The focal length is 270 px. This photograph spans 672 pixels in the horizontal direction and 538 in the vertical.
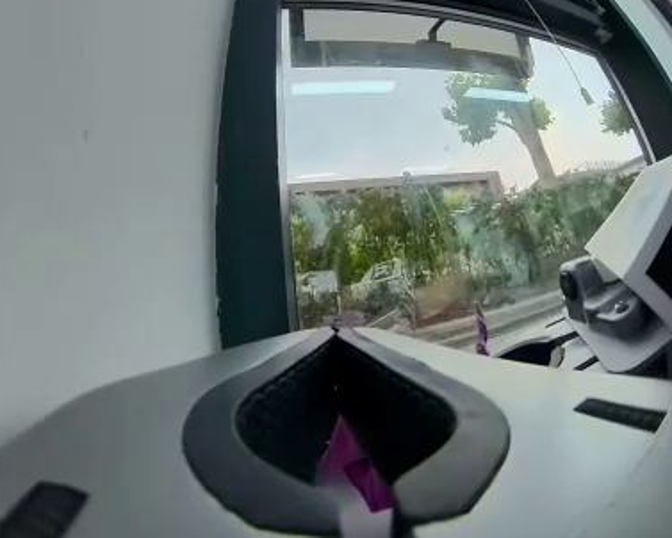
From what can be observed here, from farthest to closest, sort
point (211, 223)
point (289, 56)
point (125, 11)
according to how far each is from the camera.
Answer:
point (289, 56) → point (211, 223) → point (125, 11)

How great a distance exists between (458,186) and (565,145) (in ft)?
0.916

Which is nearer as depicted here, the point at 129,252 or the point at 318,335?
the point at 129,252

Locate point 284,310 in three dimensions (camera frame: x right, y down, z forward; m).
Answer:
(-0.030, 0.025, 0.162)

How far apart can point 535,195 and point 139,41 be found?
0.495m

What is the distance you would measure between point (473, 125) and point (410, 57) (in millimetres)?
153

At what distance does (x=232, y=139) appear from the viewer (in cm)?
16.1

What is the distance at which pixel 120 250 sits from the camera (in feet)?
0.250

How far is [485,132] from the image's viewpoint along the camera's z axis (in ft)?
1.152

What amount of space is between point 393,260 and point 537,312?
216 millimetres

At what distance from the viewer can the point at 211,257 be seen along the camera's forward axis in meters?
0.152

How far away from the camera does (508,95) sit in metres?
0.362

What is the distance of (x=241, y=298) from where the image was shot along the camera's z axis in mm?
159

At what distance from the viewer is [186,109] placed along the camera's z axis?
11.6 centimetres

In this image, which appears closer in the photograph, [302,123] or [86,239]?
[86,239]

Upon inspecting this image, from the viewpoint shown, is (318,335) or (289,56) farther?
(289,56)

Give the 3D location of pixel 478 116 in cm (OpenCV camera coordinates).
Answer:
(23.2, -23.1, 35.1)

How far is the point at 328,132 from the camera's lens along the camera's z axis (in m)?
0.319

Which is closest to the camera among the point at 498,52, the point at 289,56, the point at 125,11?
the point at 125,11

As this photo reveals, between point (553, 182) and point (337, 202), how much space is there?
372 millimetres

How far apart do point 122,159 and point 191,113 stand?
70mm

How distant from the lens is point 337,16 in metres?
0.323

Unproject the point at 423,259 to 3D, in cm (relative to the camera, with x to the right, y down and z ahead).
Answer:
(10.9, -1.0, 33.2)
